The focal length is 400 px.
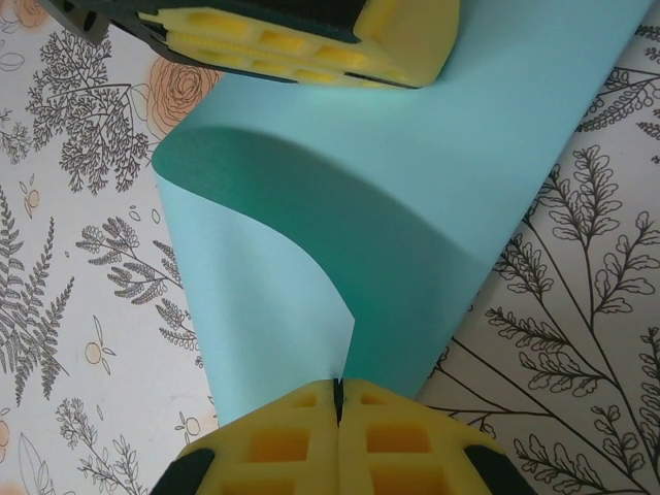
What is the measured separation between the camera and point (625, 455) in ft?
0.272

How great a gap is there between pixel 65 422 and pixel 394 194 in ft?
0.500

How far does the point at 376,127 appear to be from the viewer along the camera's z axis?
0.104 metres

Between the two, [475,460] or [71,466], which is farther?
[71,466]

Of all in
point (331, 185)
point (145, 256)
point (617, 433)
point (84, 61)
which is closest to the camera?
point (617, 433)

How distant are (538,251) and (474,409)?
0.040 metres

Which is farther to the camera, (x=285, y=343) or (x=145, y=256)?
(x=145, y=256)

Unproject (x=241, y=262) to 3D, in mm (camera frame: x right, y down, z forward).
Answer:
(-23, 4, 100)

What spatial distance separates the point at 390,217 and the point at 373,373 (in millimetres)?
40

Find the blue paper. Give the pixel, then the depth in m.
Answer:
(413, 205), 0.100 m

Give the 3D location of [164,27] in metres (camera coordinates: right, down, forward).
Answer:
(-0.033, -0.043, 0.077)

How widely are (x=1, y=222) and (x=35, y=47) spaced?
7.8cm

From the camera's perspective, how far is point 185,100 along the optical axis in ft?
0.451

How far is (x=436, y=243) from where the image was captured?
3.83 inches

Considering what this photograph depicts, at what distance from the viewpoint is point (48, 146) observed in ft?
0.548

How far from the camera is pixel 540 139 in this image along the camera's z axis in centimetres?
8.9

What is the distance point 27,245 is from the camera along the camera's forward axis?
0.555ft

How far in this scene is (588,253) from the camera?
0.287 ft
